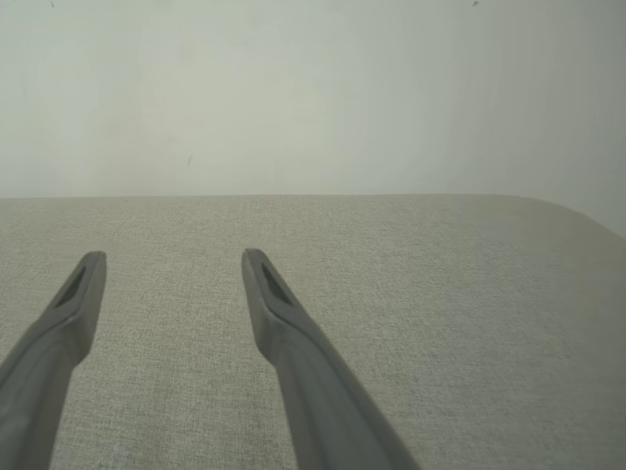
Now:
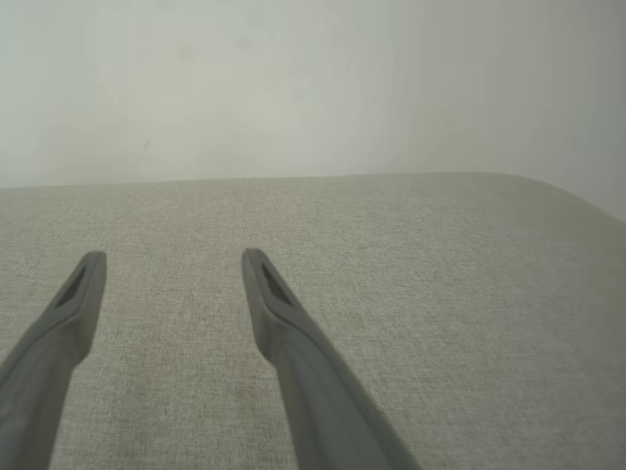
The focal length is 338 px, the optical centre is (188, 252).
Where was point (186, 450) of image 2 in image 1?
[245, 394]
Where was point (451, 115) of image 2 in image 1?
[476, 141]
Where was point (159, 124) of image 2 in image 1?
[203, 145]
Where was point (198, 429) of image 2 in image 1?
[253, 381]
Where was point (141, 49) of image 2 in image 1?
[191, 79]
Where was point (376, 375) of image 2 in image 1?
[393, 351]
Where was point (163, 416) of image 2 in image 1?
[226, 371]
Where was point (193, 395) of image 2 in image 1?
[248, 358]
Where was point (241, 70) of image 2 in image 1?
[280, 99]
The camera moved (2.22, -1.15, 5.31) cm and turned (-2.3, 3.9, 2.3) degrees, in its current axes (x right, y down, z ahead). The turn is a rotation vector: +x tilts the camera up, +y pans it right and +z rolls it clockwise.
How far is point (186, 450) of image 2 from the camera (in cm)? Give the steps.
Match in image 1: (245, 394)
Lens distortion: small
Corrected for the turn = (245, 394) rotated by (2.3, -3.9, -2.3) degrees = (226, 375)
Disparity in y = 375 - 450 = -75 px
Pixels from centre = 375 - 252 = 123 px
Depth = (focal length × move down - pixels from centre × move ahead) / disparity = (338 × (-1.15) - 123 × 5.31) / (-75) = (-388.7 - 653.13) / (-75) = -1041.83 / (-75) = 13.9 cm
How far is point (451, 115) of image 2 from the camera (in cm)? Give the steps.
Match in image 1: (476, 141)
Lens distortion: too large to triangulate
Estimated depth ≈ 45.2 cm
